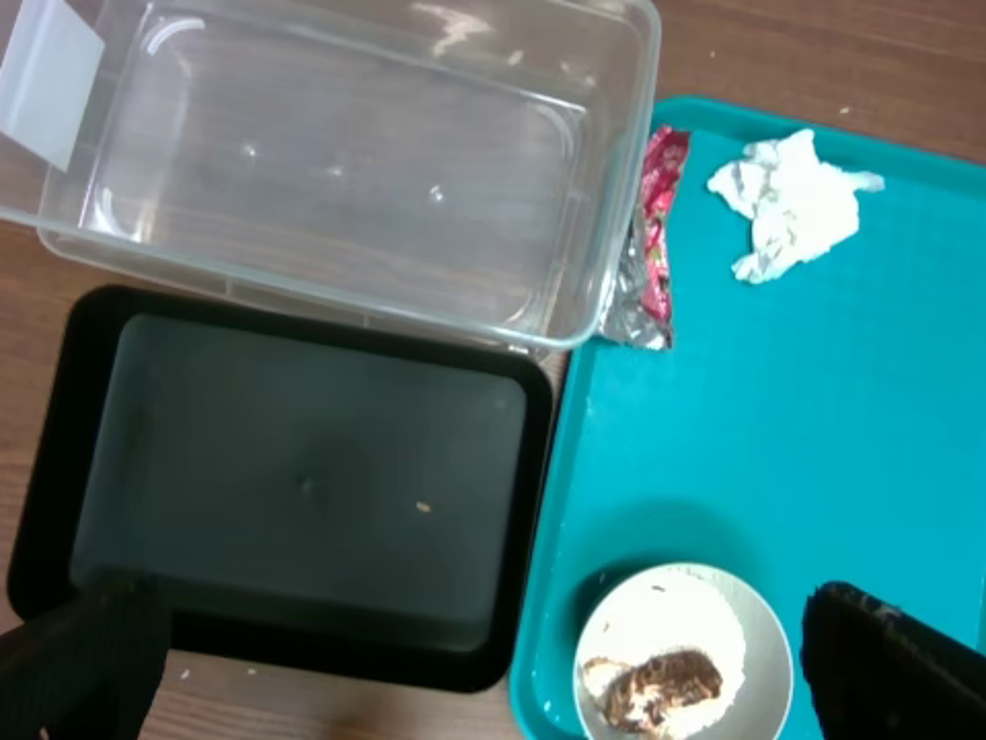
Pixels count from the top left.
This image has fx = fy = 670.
Within the frame, could more equal-width items be lined up side by side to the right of the white tissue than to its left?
no
If a perception system reported the white tissue's side relative to the gripper in the camera view without error, which side would it report, right or left?
right
